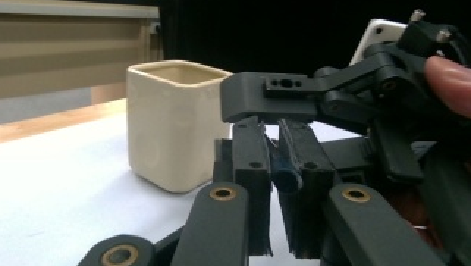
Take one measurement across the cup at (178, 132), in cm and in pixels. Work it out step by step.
Real size ≈ 13.5 cm
Endpoints: (178, 60), (178, 191)
Apparent size = 191 - 60 = 131 px
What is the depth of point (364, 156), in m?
0.172
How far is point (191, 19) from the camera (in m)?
1.360
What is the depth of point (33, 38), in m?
1.382
